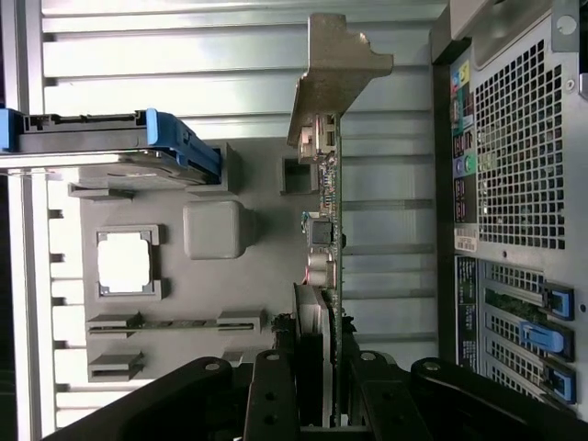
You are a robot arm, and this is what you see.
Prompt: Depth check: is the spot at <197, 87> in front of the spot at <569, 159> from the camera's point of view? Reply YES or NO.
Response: NO

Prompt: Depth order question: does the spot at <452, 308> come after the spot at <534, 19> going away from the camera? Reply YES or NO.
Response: YES

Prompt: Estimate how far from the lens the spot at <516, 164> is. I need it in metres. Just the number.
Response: 0.215

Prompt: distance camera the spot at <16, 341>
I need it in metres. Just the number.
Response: 0.329

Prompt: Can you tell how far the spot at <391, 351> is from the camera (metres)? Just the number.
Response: 0.320

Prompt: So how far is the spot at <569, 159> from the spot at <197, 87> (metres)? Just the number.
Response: 0.281

